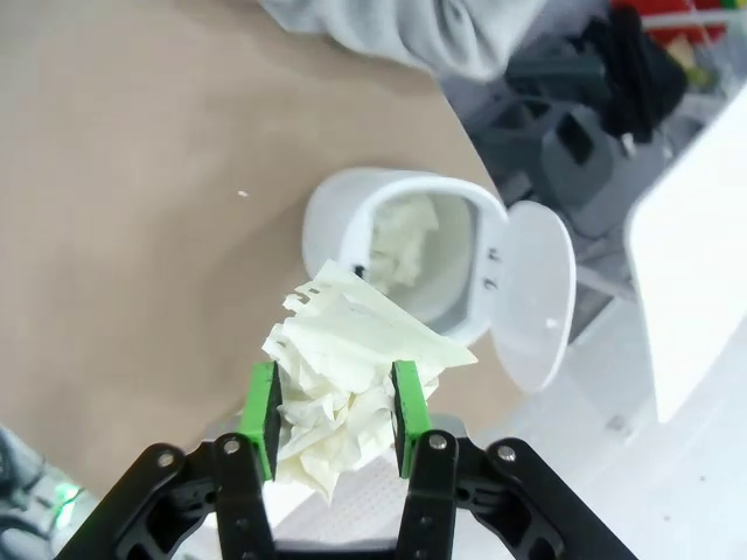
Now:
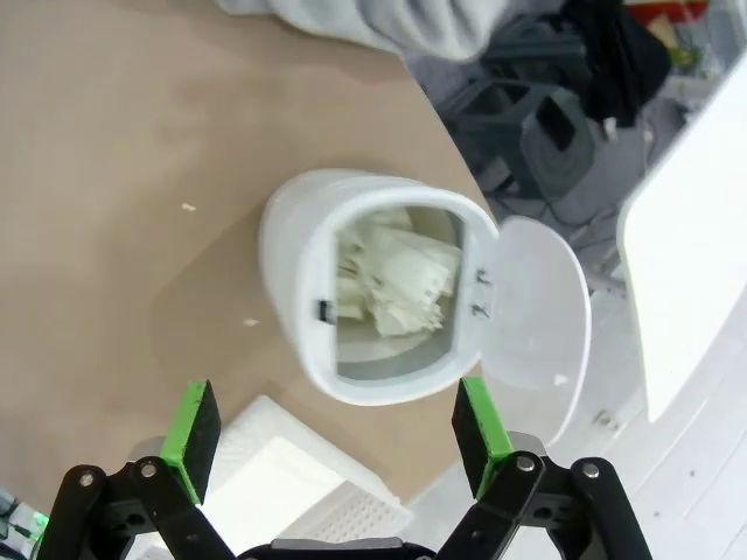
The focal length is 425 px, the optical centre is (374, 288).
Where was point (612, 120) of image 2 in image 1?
[629, 136]
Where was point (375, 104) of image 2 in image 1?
[407, 114]
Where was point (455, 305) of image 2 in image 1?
[470, 279]
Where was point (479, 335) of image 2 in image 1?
[489, 304]
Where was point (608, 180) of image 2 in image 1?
[628, 196]
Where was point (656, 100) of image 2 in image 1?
[673, 118]
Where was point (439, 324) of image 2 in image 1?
[455, 296]
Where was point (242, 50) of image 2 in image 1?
[297, 64]
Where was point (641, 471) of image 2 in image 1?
[650, 481]
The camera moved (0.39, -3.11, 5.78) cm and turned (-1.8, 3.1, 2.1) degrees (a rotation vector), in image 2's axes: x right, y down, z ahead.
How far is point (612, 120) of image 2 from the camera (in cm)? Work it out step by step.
Match in image 1: (629, 136)
Lens distortion: too large to triangulate
Estimated depth ≈ 100.7 cm
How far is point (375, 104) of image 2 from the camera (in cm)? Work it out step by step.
Match in image 1: (407, 114)
Lens distortion: too large to triangulate
Estimated depth ≈ 32.7 cm
